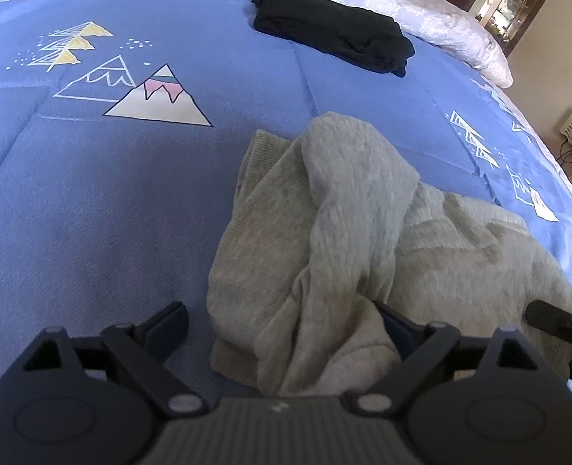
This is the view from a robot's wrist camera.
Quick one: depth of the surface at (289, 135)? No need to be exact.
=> 26 centimetres
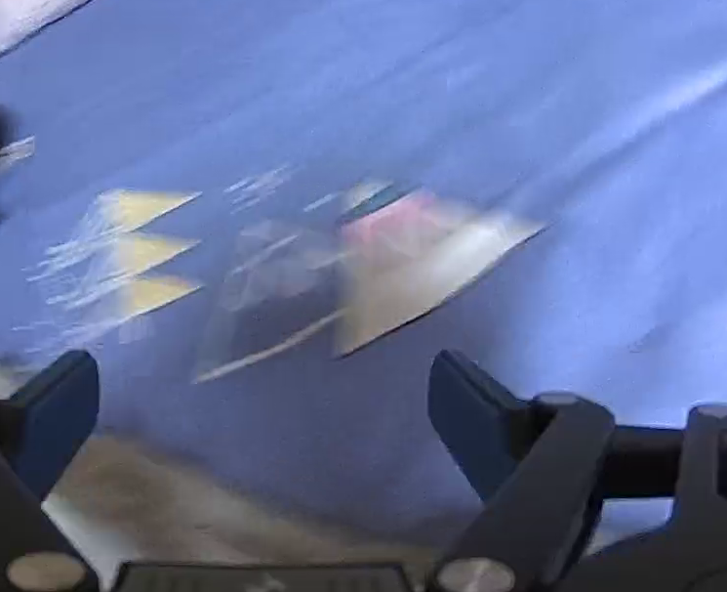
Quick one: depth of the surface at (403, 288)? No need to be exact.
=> 29 centimetres
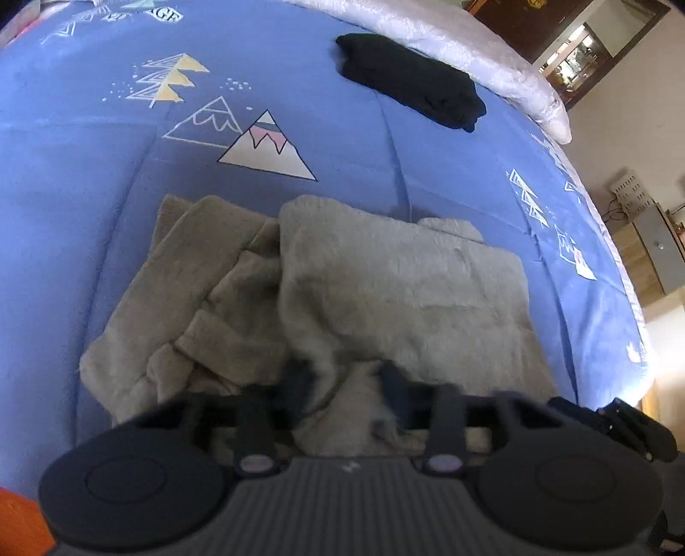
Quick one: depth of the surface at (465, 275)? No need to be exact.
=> 20 centimetres
